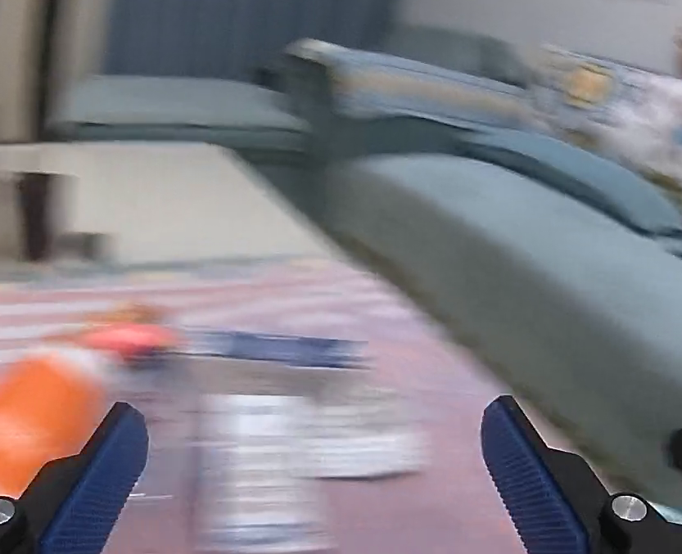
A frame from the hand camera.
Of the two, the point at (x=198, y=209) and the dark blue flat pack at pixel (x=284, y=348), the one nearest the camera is the dark blue flat pack at pixel (x=284, y=348).
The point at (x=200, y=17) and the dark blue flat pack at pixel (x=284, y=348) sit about two hundred fifteen centimetres from each other.
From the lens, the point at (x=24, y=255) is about fifty centimetres away.
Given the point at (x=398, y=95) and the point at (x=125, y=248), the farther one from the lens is the point at (x=398, y=95).
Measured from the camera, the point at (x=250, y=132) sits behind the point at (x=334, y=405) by ninety-four centimetres.
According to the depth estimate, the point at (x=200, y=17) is two hundred two centimetres from the camera.
